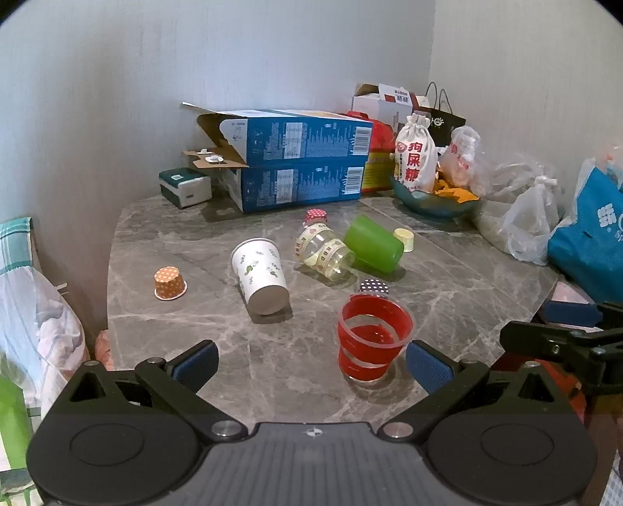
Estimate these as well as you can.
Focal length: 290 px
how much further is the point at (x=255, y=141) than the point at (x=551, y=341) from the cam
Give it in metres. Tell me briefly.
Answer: I'd say 0.399 metres.
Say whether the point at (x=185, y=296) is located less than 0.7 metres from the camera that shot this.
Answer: yes
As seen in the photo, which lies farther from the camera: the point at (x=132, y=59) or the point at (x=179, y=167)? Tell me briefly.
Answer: The point at (x=179, y=167) is more distant.
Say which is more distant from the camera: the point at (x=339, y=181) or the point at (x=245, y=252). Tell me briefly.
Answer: The point at (x=339, y=181) is farther.
